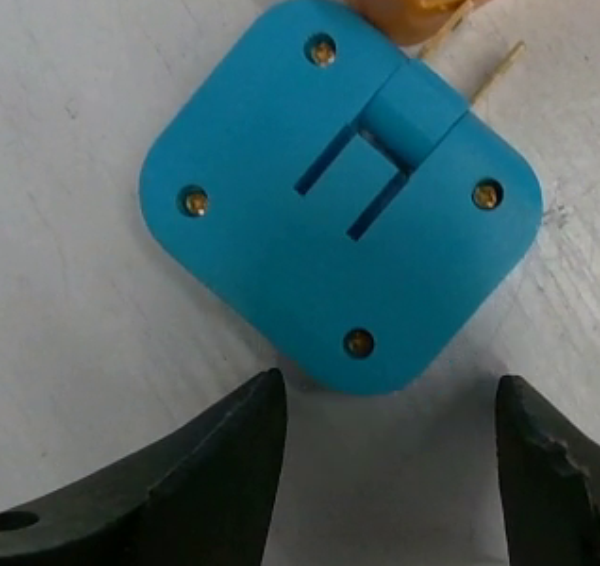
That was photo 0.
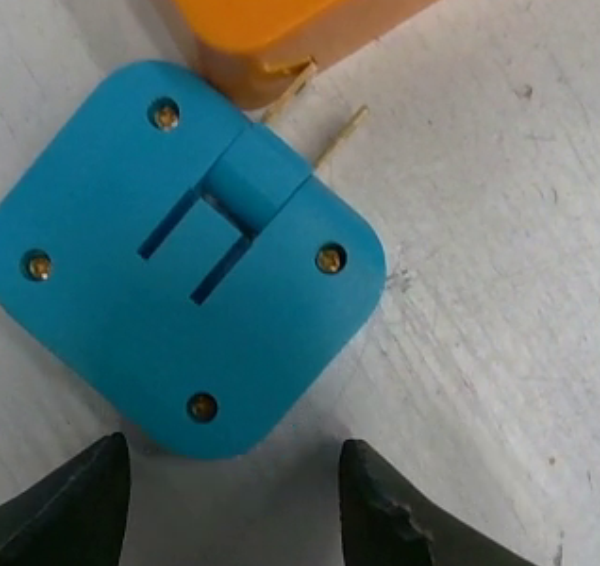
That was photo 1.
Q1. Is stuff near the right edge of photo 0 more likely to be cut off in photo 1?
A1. no

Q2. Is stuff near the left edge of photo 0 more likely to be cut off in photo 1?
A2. yes

